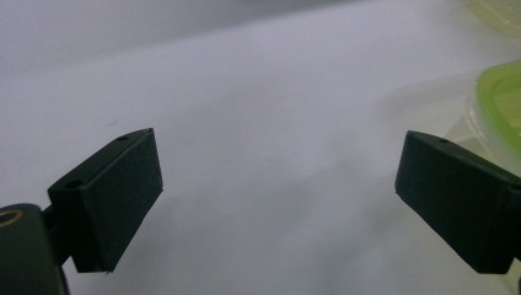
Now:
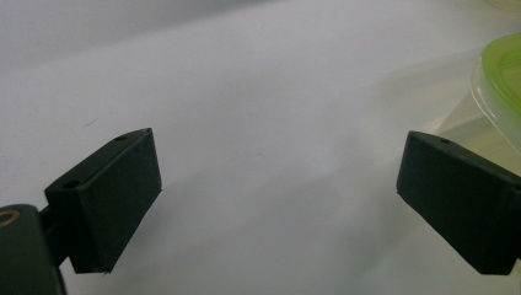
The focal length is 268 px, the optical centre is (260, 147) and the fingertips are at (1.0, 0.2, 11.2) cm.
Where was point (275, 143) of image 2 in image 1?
[280, 149]
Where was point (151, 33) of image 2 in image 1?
[168, 42]
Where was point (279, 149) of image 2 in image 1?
[283, 155]
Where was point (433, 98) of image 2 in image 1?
[431, 117]
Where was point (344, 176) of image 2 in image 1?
[345, 183]
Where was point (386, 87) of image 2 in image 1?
[388, 104]
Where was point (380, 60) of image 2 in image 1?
[384, 78]
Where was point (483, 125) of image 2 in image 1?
[473, 146]
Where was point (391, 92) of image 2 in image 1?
[392, 108]
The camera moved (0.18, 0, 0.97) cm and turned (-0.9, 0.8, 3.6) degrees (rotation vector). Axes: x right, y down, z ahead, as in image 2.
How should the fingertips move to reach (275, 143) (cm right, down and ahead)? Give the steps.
Match in image 1: (280, 149)
Lens distortion: small
Without the rotation = (280, 149) rotated by (0.9, -0.8, -3.6) degrees = (276, 144)
Parallax in x = 276 - 275 = 1 px, too small to triangulate
Estimated depth ≈ 12.8 cm
Right of the camera = (x - centre x) · depth / focal length = (275 - 260) · 12.8 / 268 = 0.7 cm
Down from the camera = (y - centre y) · depth / focal length = (143 - 147) · 12.8 / 268 = -0.2 cm
From the fingertips = (right, down, depth) - fingertips = (0.7, -0.2, 12.8) - (1.0, 0.2, 11.2) = (-0.3, -0.4, 1.6) cm
Between the fingers? no
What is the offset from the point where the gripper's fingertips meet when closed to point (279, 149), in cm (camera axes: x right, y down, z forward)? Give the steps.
Match in image 1: (283, 155)
Lens distortion: small
Without the rotation = (283, 155) rotated by (0.9, -0.8, -3.6) degrees = (280, 149)
Parallax in x = 280 - 279 = 1 px, too small to triangulate
Estimated depth ≈ 12.7 cm
Right of the camera = (x - centre x) · depth / focal length = (279 - 260) · 12.7 / 268 = 0.9 cm
Down from the camera = (y - centre y) · depth / focal length = (149 - 147) · 12.7 / 268 = 0.1 cm
From the fingertips = (right, down, depth) - fingertips = (0.9, 0.1, 12.7) - (1.0, 0.2, 11.2) = (-0.1, -0.1, 1.5) cm
Between the fingers? no
